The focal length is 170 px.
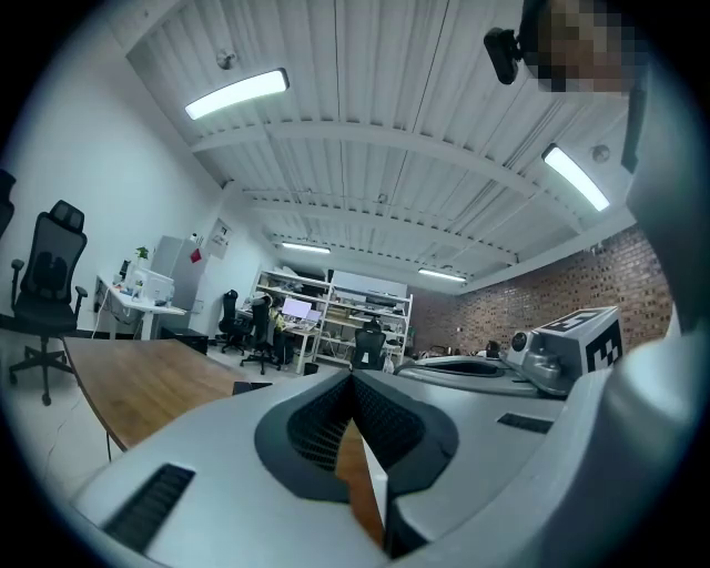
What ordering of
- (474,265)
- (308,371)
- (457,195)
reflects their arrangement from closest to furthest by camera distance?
(457,195) < (308,371) < (474,265)

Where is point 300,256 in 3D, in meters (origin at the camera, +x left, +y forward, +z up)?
(1.510, 4.551, 0.695)

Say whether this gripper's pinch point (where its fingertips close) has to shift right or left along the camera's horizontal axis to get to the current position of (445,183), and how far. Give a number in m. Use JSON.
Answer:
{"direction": "right", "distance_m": 1.125}

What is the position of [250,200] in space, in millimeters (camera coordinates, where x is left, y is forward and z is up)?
(2040, 2803, 1604)

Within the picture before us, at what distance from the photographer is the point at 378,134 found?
4.206 ft

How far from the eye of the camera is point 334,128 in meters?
1.294

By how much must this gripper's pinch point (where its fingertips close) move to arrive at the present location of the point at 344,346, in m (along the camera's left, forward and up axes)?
(0.226, 3.606, -1.454)

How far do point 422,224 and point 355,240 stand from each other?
1.546 metres

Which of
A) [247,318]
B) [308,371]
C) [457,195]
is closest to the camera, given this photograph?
[457,195]

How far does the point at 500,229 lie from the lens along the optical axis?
7.044ft

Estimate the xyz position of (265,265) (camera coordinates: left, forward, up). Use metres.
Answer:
(2.327, 4.117, 0.419)

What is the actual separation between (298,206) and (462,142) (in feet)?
8.430

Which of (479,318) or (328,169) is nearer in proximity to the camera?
(328,169)

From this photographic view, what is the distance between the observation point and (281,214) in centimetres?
319.3

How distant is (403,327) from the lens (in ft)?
12.602

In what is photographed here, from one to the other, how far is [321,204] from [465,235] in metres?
2.607

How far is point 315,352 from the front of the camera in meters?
3.366

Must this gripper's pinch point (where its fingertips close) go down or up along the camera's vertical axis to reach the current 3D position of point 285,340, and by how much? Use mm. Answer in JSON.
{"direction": "down", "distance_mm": 866}

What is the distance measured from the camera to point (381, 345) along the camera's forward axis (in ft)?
8.107

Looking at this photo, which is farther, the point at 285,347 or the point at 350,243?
the point at 350,243

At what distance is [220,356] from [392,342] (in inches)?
130.04

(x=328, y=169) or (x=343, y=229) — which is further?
(x=343, y=229)

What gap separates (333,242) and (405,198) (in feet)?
7.424

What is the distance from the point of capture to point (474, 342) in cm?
330.9

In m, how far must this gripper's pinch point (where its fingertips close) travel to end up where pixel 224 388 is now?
0.641

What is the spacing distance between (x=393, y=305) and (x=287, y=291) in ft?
8.656

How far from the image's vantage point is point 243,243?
2.994 metres
